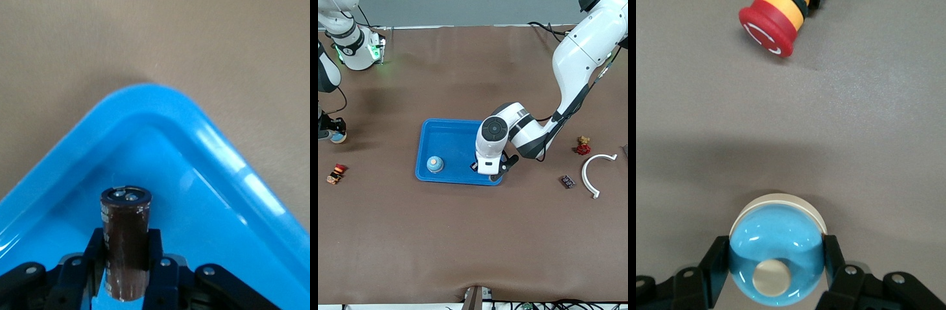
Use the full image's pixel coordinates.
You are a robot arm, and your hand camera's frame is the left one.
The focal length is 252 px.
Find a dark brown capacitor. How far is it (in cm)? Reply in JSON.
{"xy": [124, 242], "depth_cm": 13.5}
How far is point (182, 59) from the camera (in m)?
0.147
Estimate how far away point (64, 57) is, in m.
0.148
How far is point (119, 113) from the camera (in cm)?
12.3
